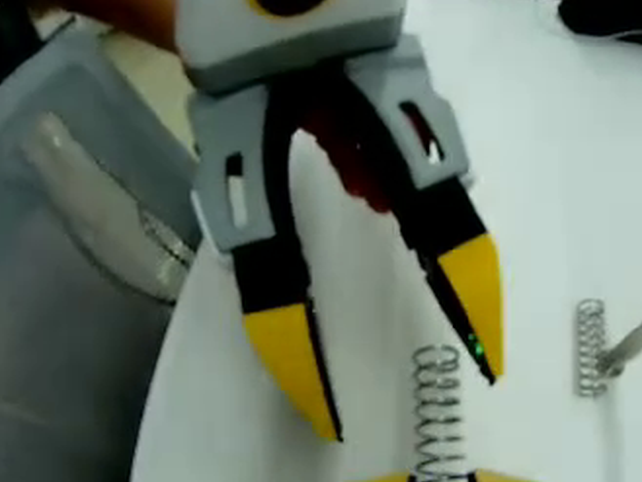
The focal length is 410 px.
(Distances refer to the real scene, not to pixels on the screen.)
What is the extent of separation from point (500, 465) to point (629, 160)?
0.836 ft

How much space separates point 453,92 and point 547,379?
0.825 feet

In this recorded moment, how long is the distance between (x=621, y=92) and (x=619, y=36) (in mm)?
158

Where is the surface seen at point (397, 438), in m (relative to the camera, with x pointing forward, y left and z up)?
(0.169, -0.031, -0.089)

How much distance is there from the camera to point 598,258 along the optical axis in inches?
8.06

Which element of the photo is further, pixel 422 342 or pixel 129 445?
pixel 129 445

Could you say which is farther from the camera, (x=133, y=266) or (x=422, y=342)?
(x=133, y=266)

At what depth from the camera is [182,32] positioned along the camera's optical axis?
4.40 inches

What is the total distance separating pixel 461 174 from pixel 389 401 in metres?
0.11

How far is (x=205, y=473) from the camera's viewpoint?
0.17 m

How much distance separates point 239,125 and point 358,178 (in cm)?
6.1

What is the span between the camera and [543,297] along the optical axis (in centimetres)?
19.7

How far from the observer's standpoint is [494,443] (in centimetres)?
15.8

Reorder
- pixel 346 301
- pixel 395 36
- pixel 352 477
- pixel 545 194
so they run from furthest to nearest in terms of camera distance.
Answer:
pixel 545 194 > pixel 346 301 > pixel 352 477 > pixel 395 36

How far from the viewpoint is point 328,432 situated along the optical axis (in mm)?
122

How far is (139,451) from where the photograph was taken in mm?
187

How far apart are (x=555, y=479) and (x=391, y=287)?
13.0cm

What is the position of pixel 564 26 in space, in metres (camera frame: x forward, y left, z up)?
(0.410, -0.288, 0.292)

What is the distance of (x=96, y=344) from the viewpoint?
9.03 inches

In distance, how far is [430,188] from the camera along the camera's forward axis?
0.13 meters

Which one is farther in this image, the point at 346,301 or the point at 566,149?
the point at 566,149

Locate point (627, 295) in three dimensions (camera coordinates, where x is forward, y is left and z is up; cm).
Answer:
(18.6, -17.4, -2.9)

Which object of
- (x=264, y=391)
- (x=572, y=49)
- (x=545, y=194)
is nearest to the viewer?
(x=264, y=391)
